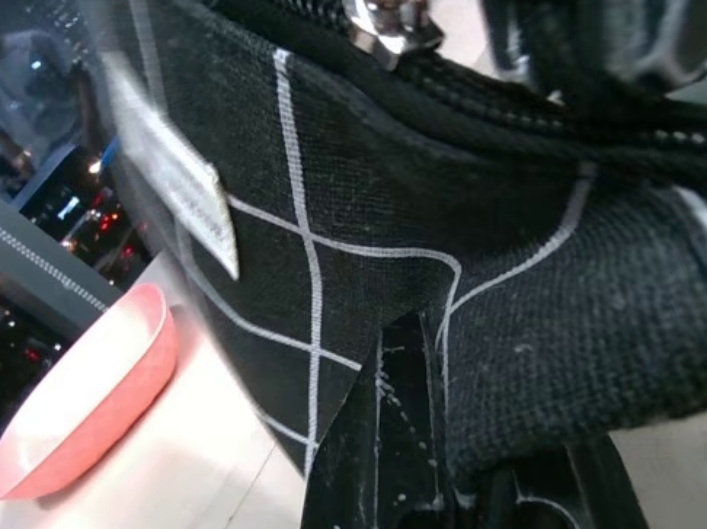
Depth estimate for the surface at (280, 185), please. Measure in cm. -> 9.8 cm
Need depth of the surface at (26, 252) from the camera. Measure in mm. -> 750 mm
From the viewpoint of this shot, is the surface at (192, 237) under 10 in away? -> yes
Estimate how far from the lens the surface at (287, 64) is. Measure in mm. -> 79 mm
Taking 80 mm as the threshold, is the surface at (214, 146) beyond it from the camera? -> yes
